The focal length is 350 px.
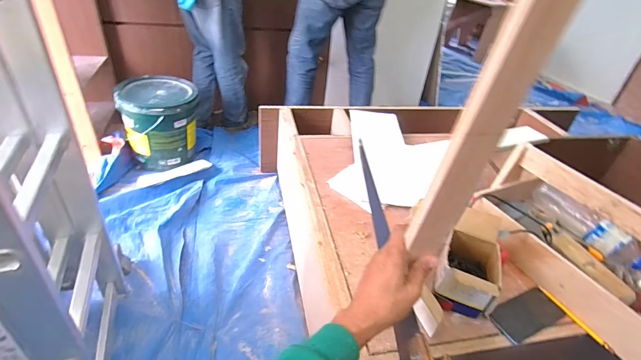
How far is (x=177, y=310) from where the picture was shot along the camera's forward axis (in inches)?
39.27

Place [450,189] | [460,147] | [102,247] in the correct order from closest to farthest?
1. [460,147]
2. [450,189]
3. [102,247]

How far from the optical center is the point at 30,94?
0.64 meters

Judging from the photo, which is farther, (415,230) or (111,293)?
(111,293)

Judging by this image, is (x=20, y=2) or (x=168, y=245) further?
(x=168, y=245)

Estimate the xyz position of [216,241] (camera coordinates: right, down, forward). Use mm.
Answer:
(-359, 212, 1201)

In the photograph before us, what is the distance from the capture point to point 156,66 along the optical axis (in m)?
1.71

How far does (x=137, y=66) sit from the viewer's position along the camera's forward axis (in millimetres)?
1675

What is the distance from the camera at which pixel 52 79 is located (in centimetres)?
64.8

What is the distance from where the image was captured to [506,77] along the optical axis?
1.038ft

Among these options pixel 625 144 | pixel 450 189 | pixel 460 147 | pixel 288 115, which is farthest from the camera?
pixel 625 144

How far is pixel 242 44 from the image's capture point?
1.49 metres

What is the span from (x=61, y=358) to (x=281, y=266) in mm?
624

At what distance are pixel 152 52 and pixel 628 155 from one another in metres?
2.21

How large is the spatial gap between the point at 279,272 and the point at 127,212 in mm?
584

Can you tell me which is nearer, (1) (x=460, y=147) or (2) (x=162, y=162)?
(1) (x=460, y=147)

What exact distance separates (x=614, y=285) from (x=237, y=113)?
5.084ft

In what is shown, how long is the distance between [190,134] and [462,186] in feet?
4.22

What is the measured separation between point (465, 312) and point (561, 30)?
542mm

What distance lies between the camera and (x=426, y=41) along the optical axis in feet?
6.61

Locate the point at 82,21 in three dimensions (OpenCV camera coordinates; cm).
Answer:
(-96.9, -64.7, 141.7)

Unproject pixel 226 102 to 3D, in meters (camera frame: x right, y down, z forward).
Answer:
(-0.455, -0.377, 1.684)

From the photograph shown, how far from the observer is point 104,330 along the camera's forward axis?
850 mm
